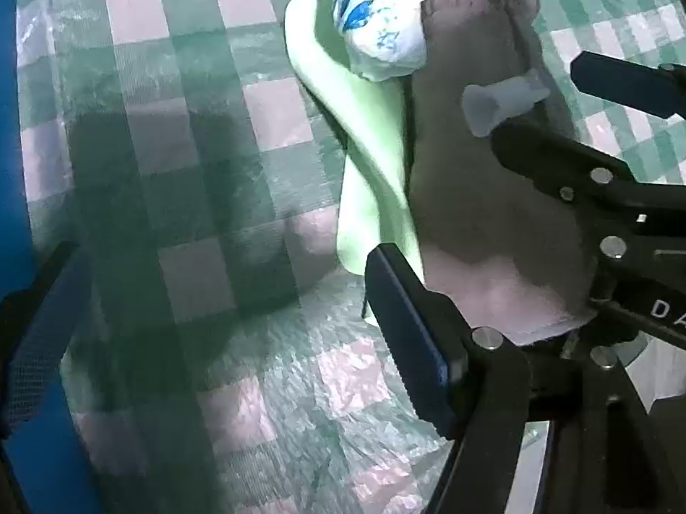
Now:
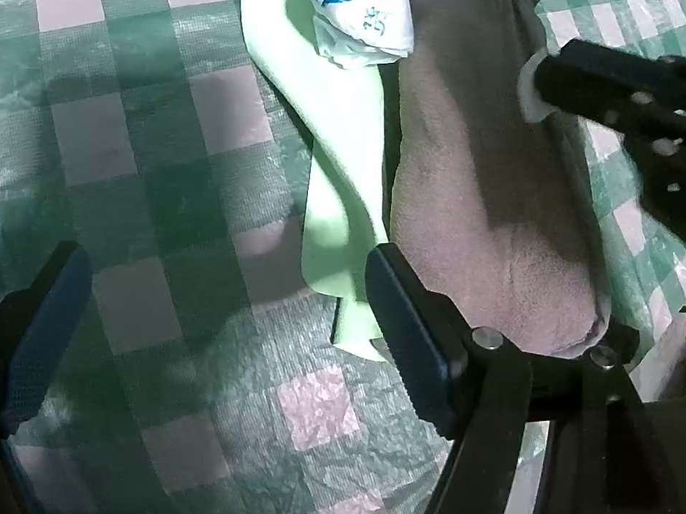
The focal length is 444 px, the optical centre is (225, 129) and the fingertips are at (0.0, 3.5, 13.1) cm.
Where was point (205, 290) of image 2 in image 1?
[255, 267]
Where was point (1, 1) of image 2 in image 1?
[78, 16]
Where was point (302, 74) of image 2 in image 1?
[337, 85]
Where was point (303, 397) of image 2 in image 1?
[340, 366]
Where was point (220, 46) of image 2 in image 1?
[268, 60]
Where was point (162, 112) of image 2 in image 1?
[220, 115]
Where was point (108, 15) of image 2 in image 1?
[172, 32]
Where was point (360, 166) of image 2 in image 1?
[386, 163]
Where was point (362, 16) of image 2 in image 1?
[375, 38]
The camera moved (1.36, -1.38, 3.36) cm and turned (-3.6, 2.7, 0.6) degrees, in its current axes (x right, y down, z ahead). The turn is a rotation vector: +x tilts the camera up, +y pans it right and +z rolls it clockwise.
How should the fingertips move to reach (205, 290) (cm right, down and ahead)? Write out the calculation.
Same point in image 1: (255, 267)
Lens distortion: small
Corrected for the turn = (255, 267) rotated by (3.6, -2.7, -0.6) degrees = (235, 236)
Parallax in y = 236 - 290 = -54 px
Pixels from centre = 236 - 129 = 107 px
Depth = (focal length × move down - pixels from centre × move ahead) / parallax = (444 × (-1.38) - 107 × 3.36) / (-54) = (-612.72 - 359.52) / (-54) = -972.24 / (-54) = 18.0 cm
Right of the camera ≈ -0.9 cm
Down from the camera ≈ 6.9 cm
From the fingertips = (right, down, depth) - fingertips = (-0.9, 6.9, 18.0) - (0.0, 3.5, 13.1) = (-0.9, 3.4, 4.9) cm
Would closing now pinch that exact spot? no
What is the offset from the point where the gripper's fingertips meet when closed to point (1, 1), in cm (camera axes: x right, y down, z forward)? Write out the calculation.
Same point in image 1: (78, 16)
Lens distortion: too large to triangulate
Depth by eye ≈ 17.9 cm
Right of the camera ≈ -10.3 cm
Down from the camera ≈ -5.9 cm
From the fingertips = (right, down, depth) - fingertips = (-10.3, -5.9, 17.9) - (0.0, 3.5, 13.1) = (-10.3, -9.4, 4.8) cm
Would closing now pinch that exact spot? no
